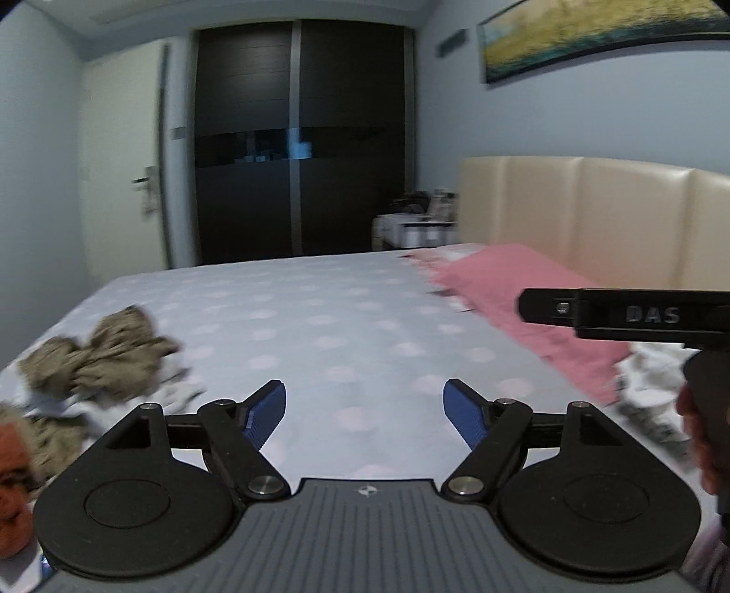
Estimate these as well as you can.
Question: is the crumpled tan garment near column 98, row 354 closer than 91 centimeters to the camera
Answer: yes

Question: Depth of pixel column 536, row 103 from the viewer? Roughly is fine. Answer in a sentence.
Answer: The camera is 118 centimeters from pixel column 536, row 103.

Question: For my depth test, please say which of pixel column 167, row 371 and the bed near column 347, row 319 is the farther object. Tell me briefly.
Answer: Looks like the bed near column 347, row 319.

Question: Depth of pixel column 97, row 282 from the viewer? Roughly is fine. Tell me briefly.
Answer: Approximately 211 centimeters.

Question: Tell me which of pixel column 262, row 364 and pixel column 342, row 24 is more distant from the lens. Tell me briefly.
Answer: Pixel column 342, row 24, by depth.

